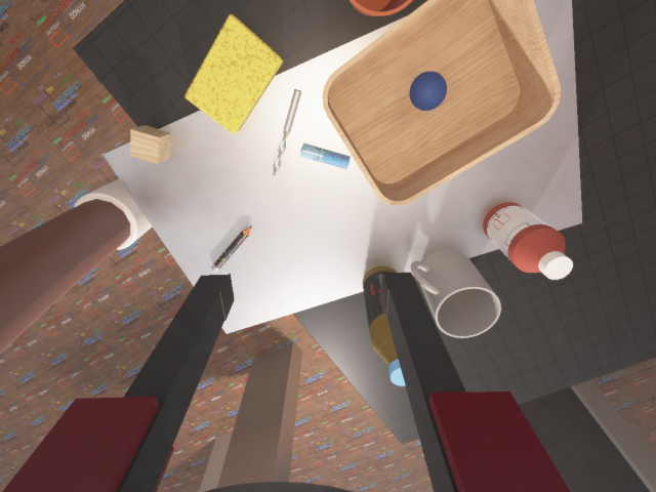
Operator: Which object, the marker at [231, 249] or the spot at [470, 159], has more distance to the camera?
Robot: I'd go with the marker at [231, 249].
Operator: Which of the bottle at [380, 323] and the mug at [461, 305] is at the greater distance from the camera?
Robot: Probably the mug.
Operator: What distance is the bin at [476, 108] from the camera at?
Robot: Roughly 42 centimetres from the viewpoint.
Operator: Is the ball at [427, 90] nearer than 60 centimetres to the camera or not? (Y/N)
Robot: Y
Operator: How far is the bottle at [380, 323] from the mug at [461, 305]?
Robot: 17 centimetres
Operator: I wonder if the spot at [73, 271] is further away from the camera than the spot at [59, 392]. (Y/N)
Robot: N
